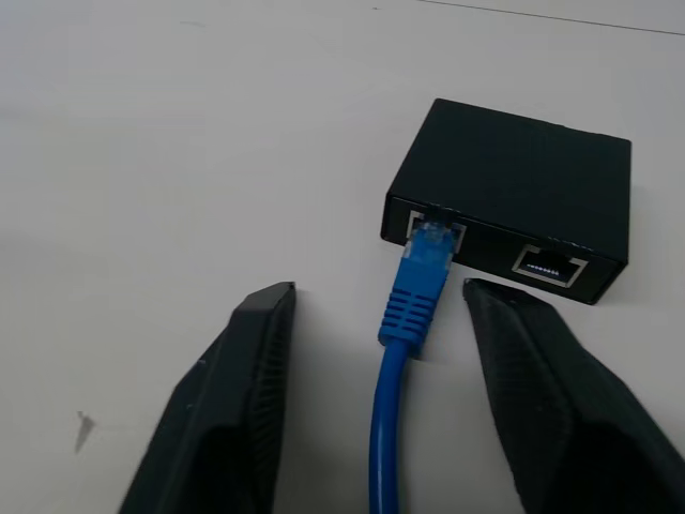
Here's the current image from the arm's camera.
<question>What's the straight distance from point (482, 341) over to point (611, 161) in millimeters?</question>
<answer>63 mm</answer>
<question>Taking depth into account, what's the distance between point (111, 439) and point (382, 285) in millimeters?</question>
<answer>71 mm</answer>
<question>Depth-wise, which is further back, point (111, 439) or point (382, 285)?</question>
<answer>point (382, 285)</answer>
